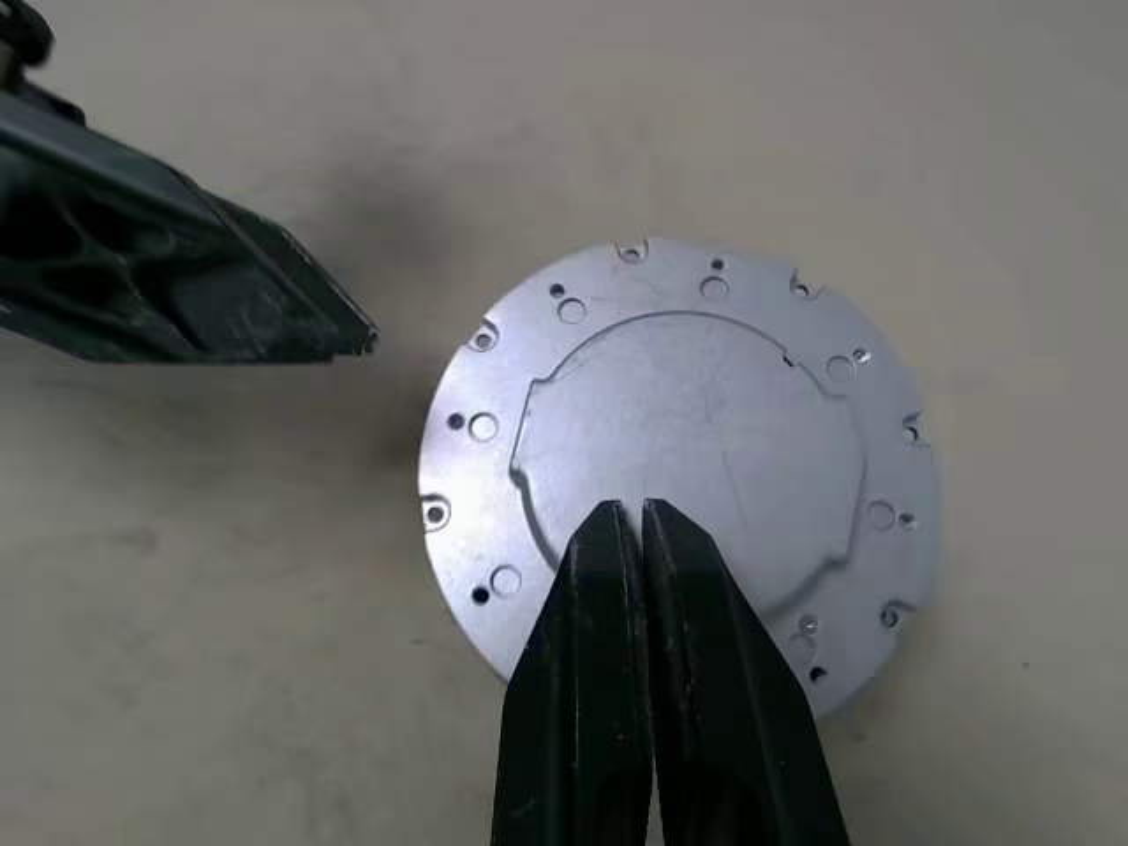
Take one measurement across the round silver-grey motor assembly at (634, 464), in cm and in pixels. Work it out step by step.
True size: about 8.3 cm
Opposite edges: (424, 439), (938, 501)
Apparent size = sqrt((938 - 424)^2 + (501 - 439)^2) = 518 px
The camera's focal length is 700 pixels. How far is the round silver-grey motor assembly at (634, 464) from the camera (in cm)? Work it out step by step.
Depth = focal length * true size / apparent size = 700 * 8.3 / 518 = 11.2 cm
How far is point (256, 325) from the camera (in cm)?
11.0
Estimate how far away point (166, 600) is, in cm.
15.3
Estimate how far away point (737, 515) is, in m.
0.107
